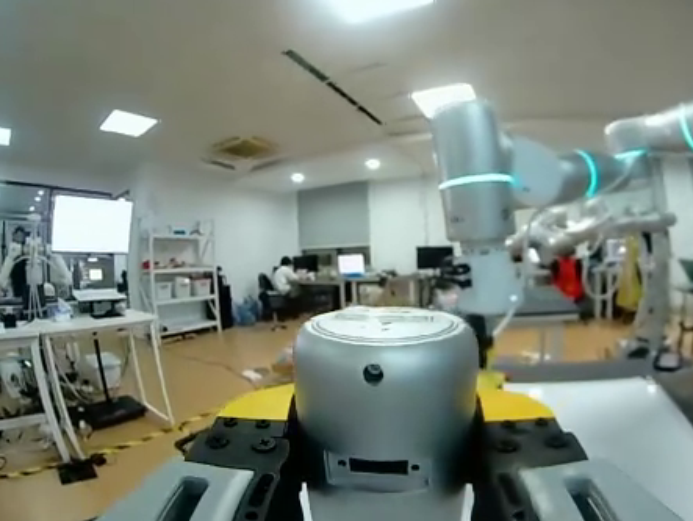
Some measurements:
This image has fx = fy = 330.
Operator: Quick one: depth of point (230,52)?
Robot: 210.9 cm
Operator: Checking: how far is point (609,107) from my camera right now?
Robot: 250.3 cm
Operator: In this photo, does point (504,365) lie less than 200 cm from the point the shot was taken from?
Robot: yep
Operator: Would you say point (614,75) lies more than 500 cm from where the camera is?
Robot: nope
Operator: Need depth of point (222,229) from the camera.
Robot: 531.9 cm
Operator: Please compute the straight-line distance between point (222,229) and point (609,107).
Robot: 580.7 cm
